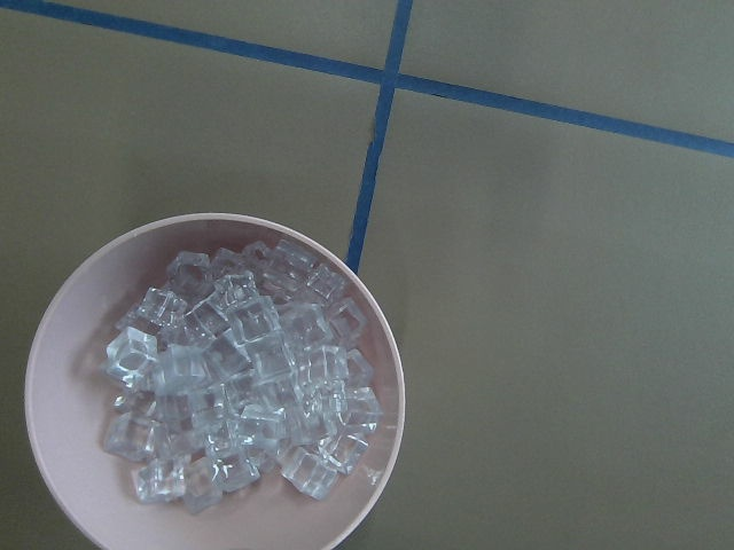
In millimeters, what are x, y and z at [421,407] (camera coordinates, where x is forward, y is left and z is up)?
(379, -38, -96)

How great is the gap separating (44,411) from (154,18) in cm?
26.5

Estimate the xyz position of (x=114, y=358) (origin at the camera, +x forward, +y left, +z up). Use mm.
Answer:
(309, 148, -50)

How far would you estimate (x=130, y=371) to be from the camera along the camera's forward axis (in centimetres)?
30.9

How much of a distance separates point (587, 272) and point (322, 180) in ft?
0.653

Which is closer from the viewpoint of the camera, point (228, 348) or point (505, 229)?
point (228, 348)

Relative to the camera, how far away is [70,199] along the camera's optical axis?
0.370 metres

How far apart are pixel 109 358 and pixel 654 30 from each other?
0.421m

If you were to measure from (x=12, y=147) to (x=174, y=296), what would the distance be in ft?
0.565

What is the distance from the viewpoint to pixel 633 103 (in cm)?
37.4

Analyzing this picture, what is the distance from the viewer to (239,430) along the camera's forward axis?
12.72 inches

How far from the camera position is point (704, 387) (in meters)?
0.383

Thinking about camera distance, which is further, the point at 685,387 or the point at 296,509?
the point at 685,387

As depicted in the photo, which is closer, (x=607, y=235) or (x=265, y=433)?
(x=265, y=433)

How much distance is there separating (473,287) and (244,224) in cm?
17.3

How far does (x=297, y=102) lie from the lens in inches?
14.57

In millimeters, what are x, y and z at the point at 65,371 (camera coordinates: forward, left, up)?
(305, 174, -57)

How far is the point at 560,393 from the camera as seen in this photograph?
38.1cm

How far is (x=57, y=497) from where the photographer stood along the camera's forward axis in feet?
0.914

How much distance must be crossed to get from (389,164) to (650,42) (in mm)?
203

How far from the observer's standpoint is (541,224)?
0.376 meters
